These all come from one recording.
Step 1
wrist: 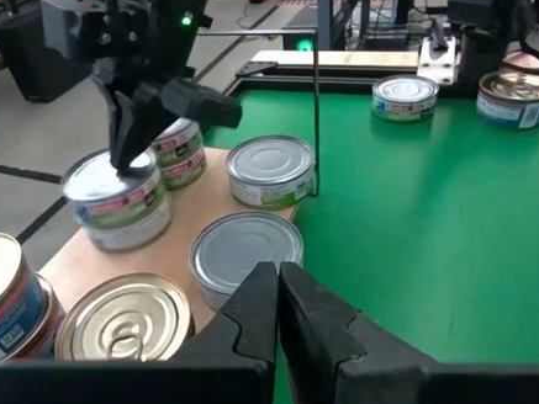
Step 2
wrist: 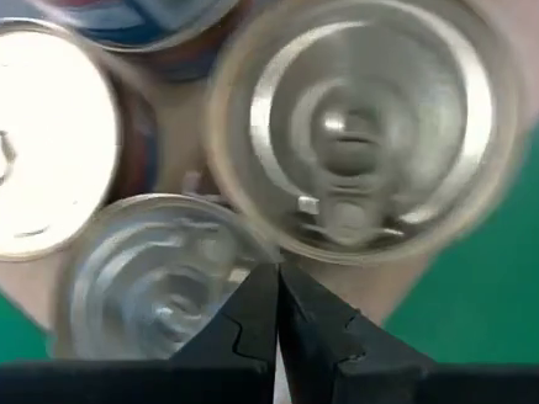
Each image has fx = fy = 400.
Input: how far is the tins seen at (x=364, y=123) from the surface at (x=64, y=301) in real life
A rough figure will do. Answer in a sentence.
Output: It's about 12 cm.
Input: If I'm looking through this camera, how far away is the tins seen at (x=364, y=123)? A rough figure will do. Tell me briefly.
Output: 12 cm.
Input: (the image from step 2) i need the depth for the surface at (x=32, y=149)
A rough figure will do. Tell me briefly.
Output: Approximately 14 cm.
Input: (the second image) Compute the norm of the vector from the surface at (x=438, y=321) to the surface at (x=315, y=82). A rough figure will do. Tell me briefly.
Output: roughly 14 cm
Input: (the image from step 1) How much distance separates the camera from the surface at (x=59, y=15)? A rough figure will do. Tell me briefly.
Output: Close to 25 cm.
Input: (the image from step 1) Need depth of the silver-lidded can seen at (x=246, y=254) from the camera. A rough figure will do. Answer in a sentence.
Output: It's about 31 cm away.
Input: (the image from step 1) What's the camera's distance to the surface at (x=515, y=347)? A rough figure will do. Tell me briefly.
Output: Roughly 30 cm from the viewpoint.
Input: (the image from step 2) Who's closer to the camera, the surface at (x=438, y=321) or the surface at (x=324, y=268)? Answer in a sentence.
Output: The surface at (x=324, y=268) is closer.
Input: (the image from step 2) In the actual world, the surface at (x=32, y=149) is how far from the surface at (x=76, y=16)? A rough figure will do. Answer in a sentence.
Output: My estimate is 5 cm.
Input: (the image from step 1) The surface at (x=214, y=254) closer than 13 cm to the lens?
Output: no
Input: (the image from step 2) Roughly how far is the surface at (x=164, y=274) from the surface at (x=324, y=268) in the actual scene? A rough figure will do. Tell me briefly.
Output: roughly 6 cm
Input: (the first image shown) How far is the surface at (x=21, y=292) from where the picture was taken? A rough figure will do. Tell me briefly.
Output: Looks like 24 cm.
